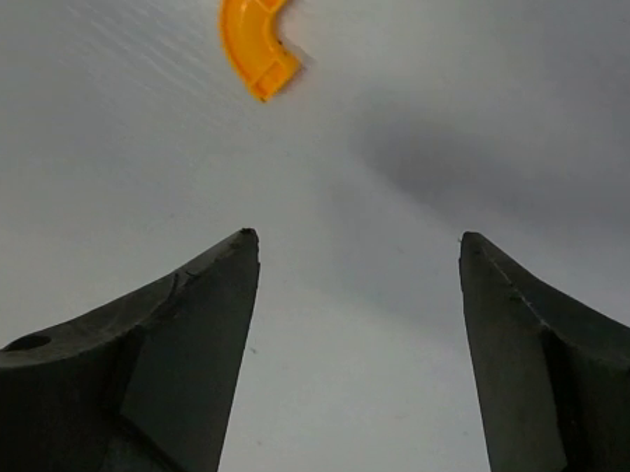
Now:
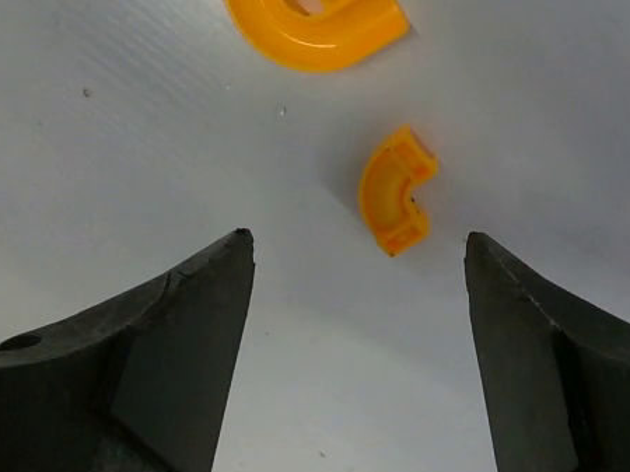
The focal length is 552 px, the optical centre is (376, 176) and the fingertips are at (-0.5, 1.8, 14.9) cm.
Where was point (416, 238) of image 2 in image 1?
[282, 77]
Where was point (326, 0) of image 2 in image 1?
out of view
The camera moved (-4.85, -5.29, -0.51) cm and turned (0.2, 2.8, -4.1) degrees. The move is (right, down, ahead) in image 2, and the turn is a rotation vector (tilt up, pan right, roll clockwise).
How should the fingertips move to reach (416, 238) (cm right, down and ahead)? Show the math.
Match in image 1: (282, 77)
Lens distortion: small
Corrected for the turn = (282, 77) rotated by (-0.2, -2.8, 4.1) degrees = (261, 71)
Parallax in y = 71 - 238 = -167 px
Pixels from centre = 71 - 176 = -105 px
Depth = (focal length * move down - pixels from centre * move ahead) / parallax = (552 * (-5.29) - (-105) * (-0.51)) / (-167) = (-2920.08 - 53.55) / (-167) = -2973.63 / (-167) = 17.8 cm
Right of the camera = (x - centre x) * depth / focal length = (416 - 376) * 17.8 / 552 = 1.3 cm
Down from the camera = (y - centre y) * depth / focal length = (238 - 176) * 17.8 / 552 = 2.0 cm
From the fingertips = (right, down, depth) - fingertips = (1.3, 2.0, 17.8) - (-0.5, 1.8, 14.9) = (1.8, 0.2, 2.9) cm
Is that point where the fingertips would close? no
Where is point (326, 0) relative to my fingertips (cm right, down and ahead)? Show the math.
Match in image 1: out of view, so can't triangulate
Depth ~ 14.2 cm
Right of the camera = (x - centre x) * depth / focal length = (326 - 376) * 14.2 / 552 = -1.3 cm
Down from the camera = (y - centre y) * depth / focal length = (0 - 176) * 14.2 / 552 = -4.5 cm
From the fingertips = (right, down, depth) - fingertips = (-1.3, -4.5, 14.2) - (-0.5, 1.8, 14.9) = (-0.8, -6.3, -0.7) cm
Is that point where the fingertips would close? no
